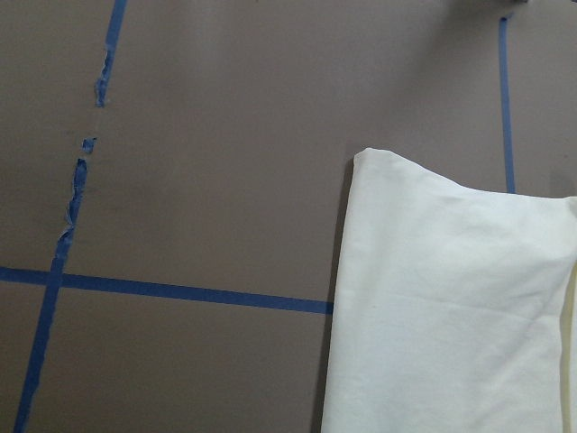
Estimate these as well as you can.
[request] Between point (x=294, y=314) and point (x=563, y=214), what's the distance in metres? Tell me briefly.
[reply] Roughly 0.302 m in a straight line.
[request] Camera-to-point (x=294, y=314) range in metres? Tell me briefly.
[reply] 0.343 m or so.
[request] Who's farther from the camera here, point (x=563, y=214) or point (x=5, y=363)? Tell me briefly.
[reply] Point (x=563, y=214), by depth.
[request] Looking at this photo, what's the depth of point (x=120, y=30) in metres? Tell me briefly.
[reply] Estimated at 0.368 m.
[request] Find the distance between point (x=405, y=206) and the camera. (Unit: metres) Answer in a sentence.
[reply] I'd say 0.386 m.
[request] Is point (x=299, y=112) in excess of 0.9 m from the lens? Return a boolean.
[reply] false
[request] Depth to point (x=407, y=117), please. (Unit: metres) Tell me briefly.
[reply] Roughly 0.416 m.
